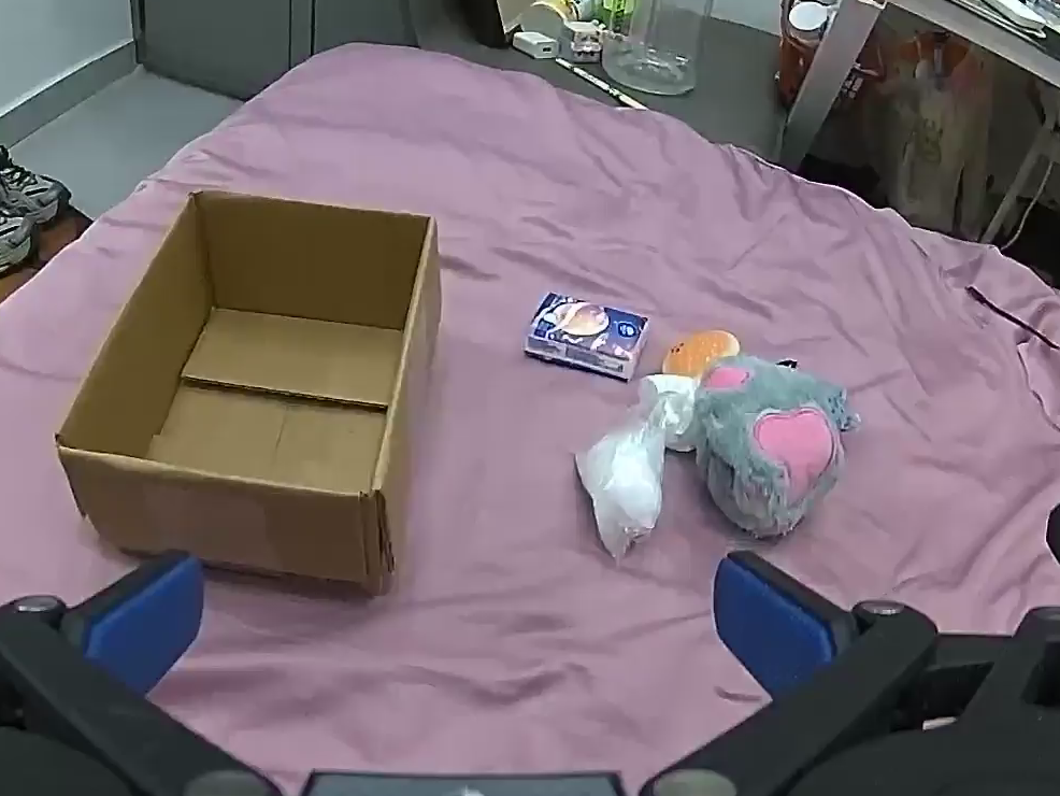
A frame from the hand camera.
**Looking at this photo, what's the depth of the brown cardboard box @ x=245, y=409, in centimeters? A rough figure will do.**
about 45 cm

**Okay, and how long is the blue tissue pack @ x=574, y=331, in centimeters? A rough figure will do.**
about 7 cm

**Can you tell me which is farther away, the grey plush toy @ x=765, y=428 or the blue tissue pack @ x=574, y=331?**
the blue tissue pack

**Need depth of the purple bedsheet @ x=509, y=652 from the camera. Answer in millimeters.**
about 358 mm

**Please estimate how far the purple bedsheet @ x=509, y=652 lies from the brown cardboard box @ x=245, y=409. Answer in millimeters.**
about 205 mm

